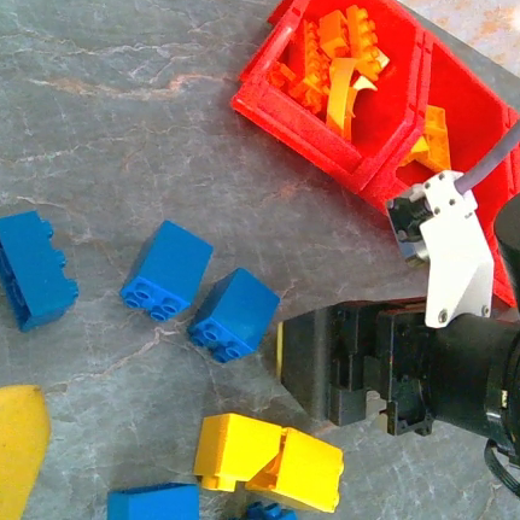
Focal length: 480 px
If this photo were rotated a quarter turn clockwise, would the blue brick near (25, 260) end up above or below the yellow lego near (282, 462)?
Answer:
above
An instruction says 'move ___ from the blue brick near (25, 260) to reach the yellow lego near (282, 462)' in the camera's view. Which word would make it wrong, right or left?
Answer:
left
